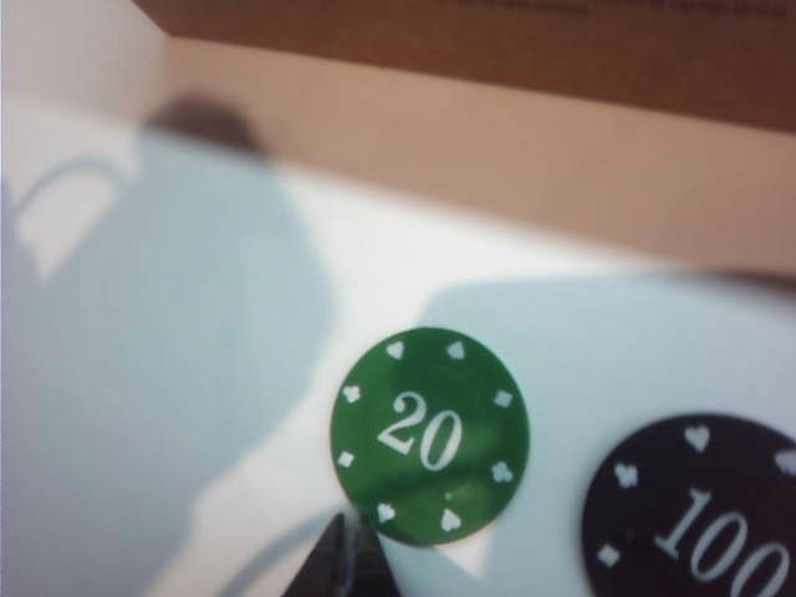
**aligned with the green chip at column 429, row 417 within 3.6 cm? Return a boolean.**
True

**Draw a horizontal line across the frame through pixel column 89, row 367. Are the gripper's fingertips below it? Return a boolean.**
True

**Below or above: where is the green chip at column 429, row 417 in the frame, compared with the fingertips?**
Above

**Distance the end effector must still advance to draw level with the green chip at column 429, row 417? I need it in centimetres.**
About 1.5 cm

